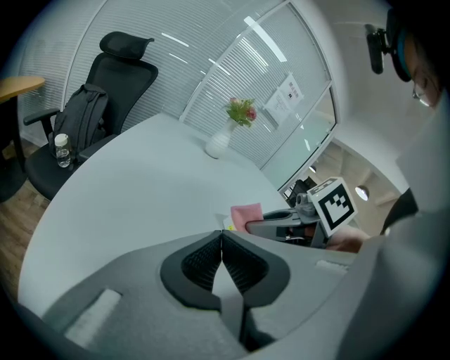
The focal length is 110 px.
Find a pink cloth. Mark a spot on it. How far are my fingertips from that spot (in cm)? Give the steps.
Where the fingertips would meet: at (231, 227), depth: about 11.0 cm
Pink cloth: at (246, 213), depth: about 20.8 cm
Ahead = object depth - fingertip depth = 20.8 - 11.0 = 9.8 cm
Right of the fingertips: about 3.7 cm
Down from the fingertips: about 1.8 cm
Distance = sqrt(ahead^2 + right^2 + down^2) = sqrt(9.8^2 + 3.7^2 + 1.8^2) = 10.6 cm
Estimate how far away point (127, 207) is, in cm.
12.7
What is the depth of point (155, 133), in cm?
35.8
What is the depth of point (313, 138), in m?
1.435
